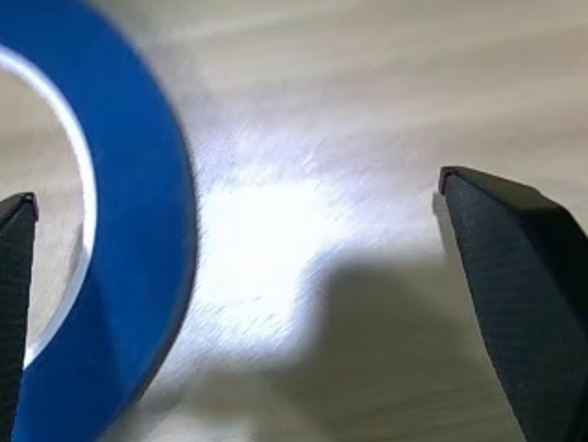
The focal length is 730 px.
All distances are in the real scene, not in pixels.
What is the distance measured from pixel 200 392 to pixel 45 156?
6.8cm

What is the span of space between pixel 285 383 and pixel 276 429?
0.033ft

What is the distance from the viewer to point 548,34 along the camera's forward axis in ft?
0.590

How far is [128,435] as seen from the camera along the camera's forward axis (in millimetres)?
164

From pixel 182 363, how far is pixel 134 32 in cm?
8.2

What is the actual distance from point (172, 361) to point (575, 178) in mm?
101

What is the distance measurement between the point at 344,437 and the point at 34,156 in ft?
0.322

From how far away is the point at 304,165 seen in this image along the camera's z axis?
0.572 ft

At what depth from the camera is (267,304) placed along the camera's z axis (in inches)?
6.67

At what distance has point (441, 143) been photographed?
0.176 meters

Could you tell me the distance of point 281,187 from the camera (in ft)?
0.569

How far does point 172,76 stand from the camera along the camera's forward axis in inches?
6.94

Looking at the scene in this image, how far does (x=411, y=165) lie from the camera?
175 mm

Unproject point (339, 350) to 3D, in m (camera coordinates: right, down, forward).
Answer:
(0.010, 0.029, 0.168)

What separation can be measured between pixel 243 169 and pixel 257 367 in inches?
1.81

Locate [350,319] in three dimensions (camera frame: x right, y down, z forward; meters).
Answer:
(0.012, 0.022, 0.169)

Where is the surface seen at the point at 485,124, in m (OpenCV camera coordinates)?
(0.044, -0.023, 0.176)

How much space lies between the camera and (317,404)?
0.545 feet
